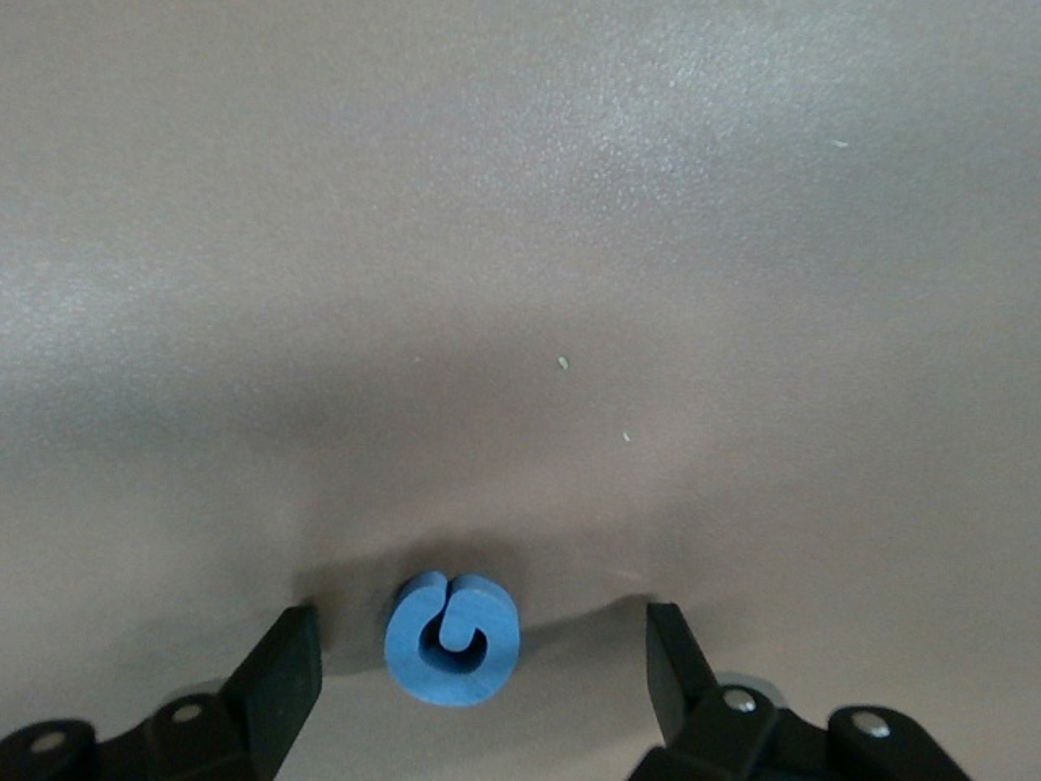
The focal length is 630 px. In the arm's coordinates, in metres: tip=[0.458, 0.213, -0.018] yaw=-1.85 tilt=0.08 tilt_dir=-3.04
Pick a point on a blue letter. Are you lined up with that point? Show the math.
Blue letter: pixel (451, 638)
Going straight down, the gripper lands at: (483, 622)
Gap right in the picture ≈ -0.007 m
Gap up in the picture ≈ 0.009 m (measured parallel to the ground, though from here the point appears below the landing spot)
Picture right, in the arm's axes = (cos(yaw), sin(yaw)) = (cos(-1.85), sin(-1.85)) = (-0.276, -0.961)
Picture up, in the arm's axes = (-sin(yaw), cos(yaw)) = (0.961, -0.276)
Move = gap right * picture right + gap up * picture up = -0.007 * (-0.276, -0.961) + 0.009 * (0.961, -0.276) = (0.011, 0.004) m
New position = tip + move = (0.458, 0.213) + (0.011, 0.004) = (0.469, 0.217) m
Length of the move = sqrt(0.011^2 + 0.004^2) = 0.012 m
Lined up (within 0.02 m)? 0.012 < 0.02, so yes
